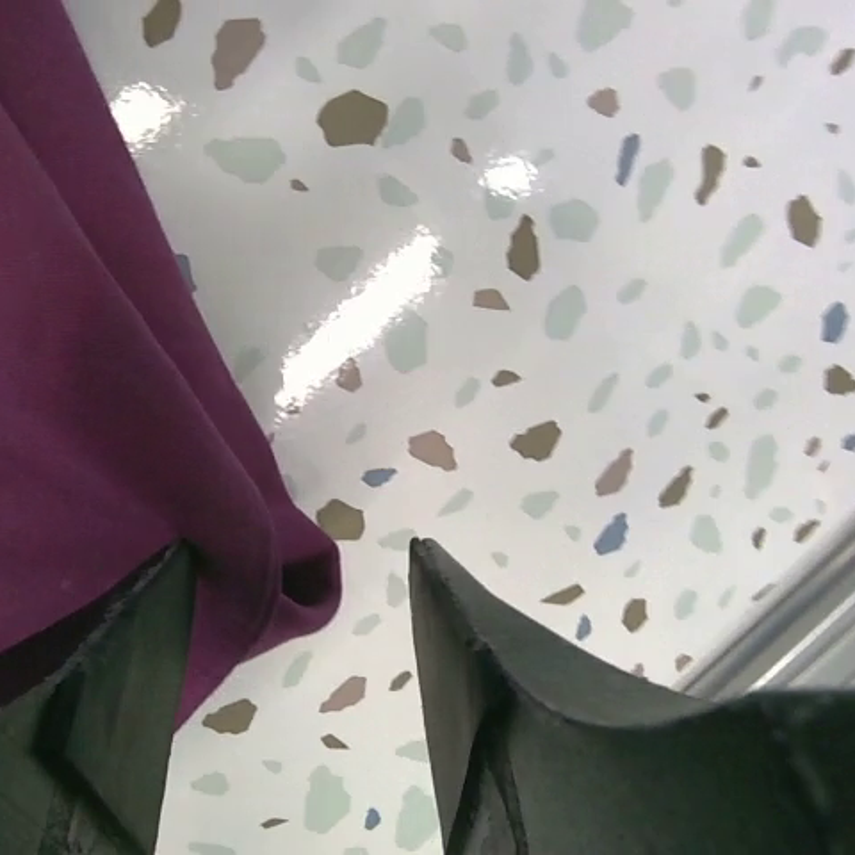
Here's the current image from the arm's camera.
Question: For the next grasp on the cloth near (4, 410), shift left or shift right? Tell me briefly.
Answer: Hmm, left.

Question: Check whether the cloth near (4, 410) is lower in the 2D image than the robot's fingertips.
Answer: No.

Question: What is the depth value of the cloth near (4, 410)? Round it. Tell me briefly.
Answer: 18 centimeters.

